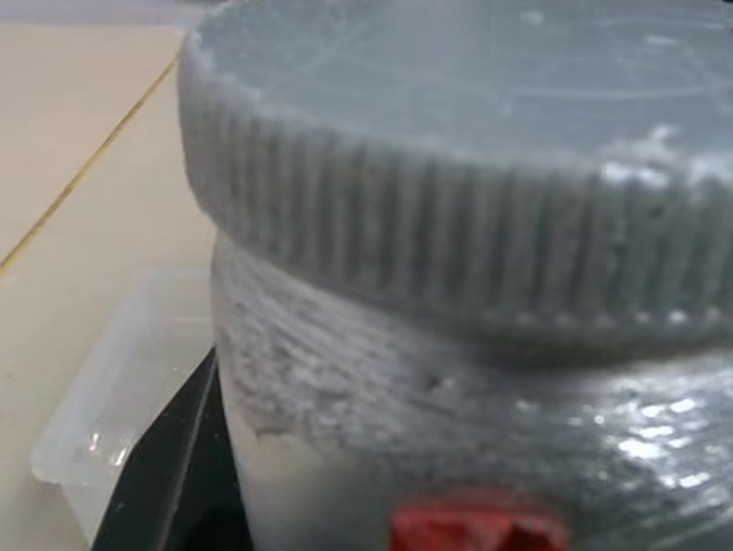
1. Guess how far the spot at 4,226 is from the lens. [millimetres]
357
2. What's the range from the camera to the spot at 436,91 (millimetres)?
55
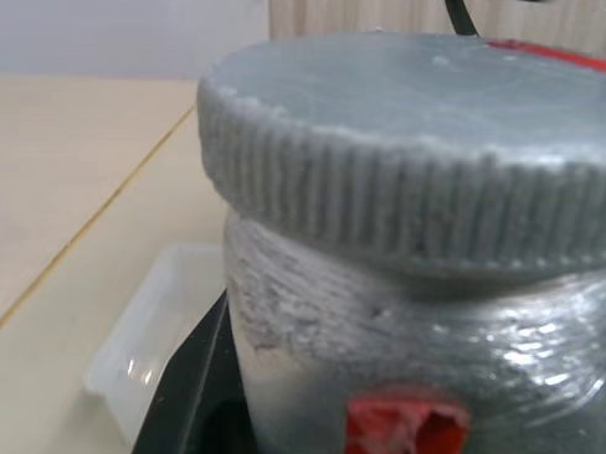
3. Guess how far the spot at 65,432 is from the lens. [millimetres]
216
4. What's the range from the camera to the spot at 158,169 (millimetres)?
433
